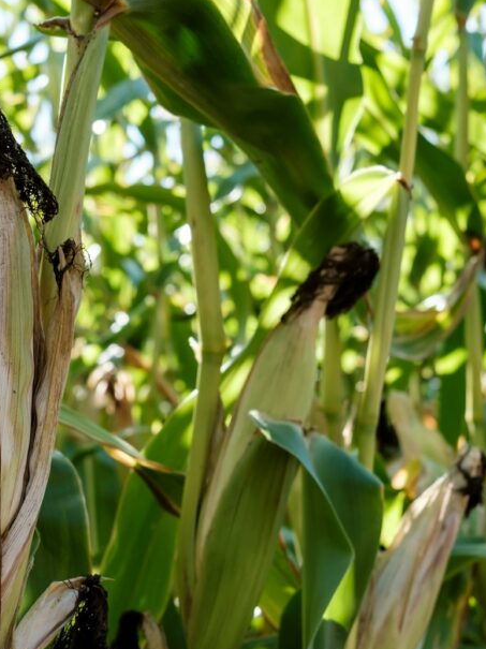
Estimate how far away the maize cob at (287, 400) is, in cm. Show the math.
Edge pixels: (353, 241), (203, 548)
Real size: about 26.7 cm
Size in the image = sqrt((353 - 203)^2 + (548 - 241)^2) = 342 px
Focal length: about 1120 px
Depth = focal length * real size / size in the image = 1120 * 26.7 / 342 = 87.4 cm
